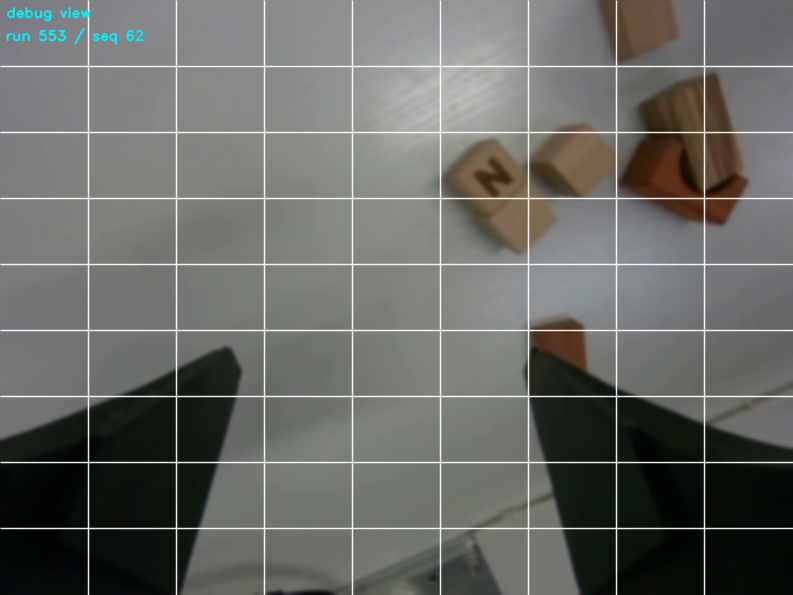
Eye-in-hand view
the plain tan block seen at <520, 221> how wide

My estimate is 3.3 centimetres.

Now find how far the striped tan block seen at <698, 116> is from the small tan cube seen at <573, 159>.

Roughly 7.5 centimetres in a straight line.

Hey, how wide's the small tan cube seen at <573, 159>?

About 3.9 centimetres, judging by the image.

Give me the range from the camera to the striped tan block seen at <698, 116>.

The depth is 26.9 centimetres.

